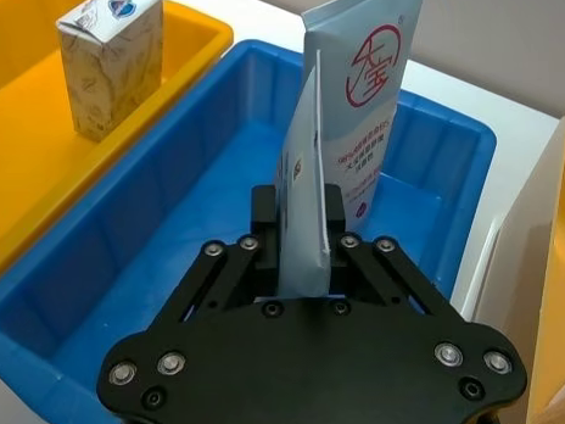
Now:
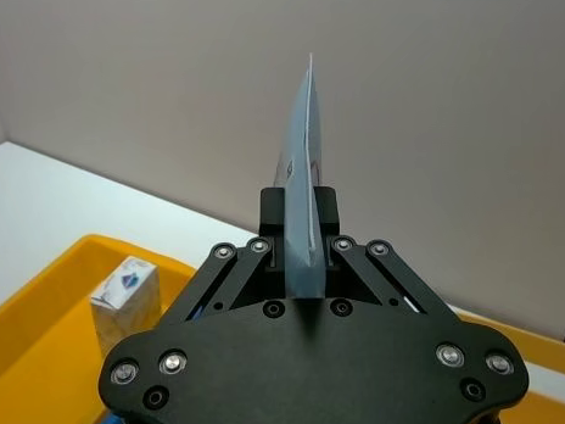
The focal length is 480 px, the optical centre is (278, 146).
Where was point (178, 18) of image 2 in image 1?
out of view
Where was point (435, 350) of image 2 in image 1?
on the gripper
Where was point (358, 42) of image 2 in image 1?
out of view
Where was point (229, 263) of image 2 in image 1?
on the gripper
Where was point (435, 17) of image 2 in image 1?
out of view
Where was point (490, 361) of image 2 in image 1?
on the gripper
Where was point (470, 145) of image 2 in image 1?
out of view
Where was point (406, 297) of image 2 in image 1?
on the gripper
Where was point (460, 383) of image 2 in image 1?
on the gripper
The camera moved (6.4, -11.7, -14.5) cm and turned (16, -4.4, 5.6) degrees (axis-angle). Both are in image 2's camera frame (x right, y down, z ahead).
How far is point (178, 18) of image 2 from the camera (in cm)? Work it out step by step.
Same point in image 1: out of view, so can't triangulate
Depth ≈ 54.4 cm
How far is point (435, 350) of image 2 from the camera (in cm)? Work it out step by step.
Same point in image 1: it moves with the camera, so can't triangulate
Depth ≈ 11.8 cm
